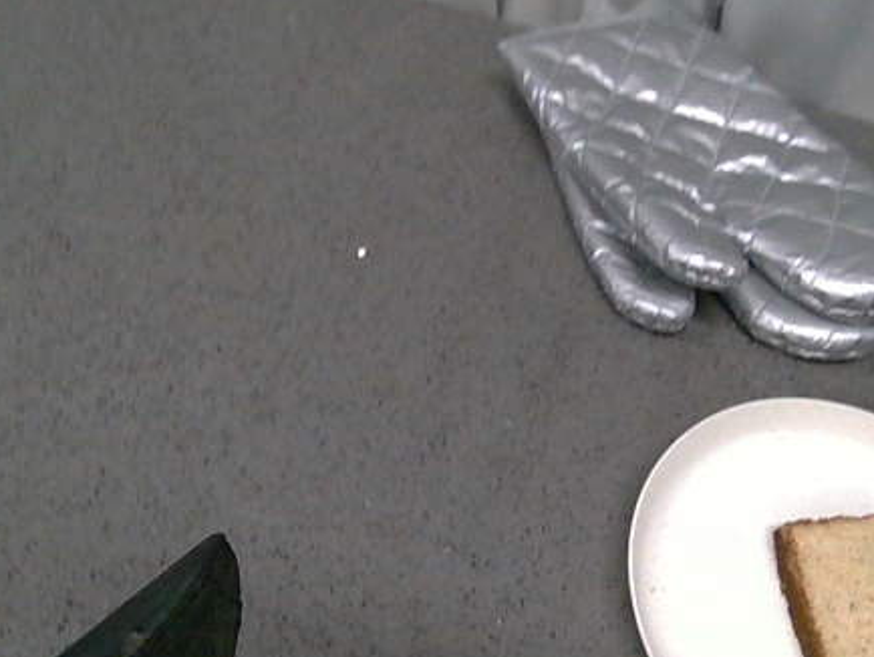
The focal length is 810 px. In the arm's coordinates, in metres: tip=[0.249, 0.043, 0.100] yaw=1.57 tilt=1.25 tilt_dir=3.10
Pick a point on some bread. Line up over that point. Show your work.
Bread: pixel (842, 567)
Spot straight below the gripper: below the image
Error right in the image ≈ 0.165 m
Error up in the image ≈ 0.121 m
Image right, in the arm's axes = (cos(yaw), sin(yaw)) = (cos(1.57), sin(1.57)) = (0.001, 1.000)
Image up, in the arm's axes = (-sin(yaw), cos(yaw)) = (-1.000, 0.001)
Move = error right × image right + error up × image up = 0.165 × (0.001, 1.000) + 0.121 × (-1.000, 0.001) = (-0.121, 0.165) m
Target = tip + move = (0.249, 0.043) + (-0.121, 0.165) = (0.128, 0.208) m
Distance to move = √((-0.121)² + 0.165²) = 0.205 m
Lined up to begin with (within 0.02 m)? 0.205 ≥ 0.02, so no
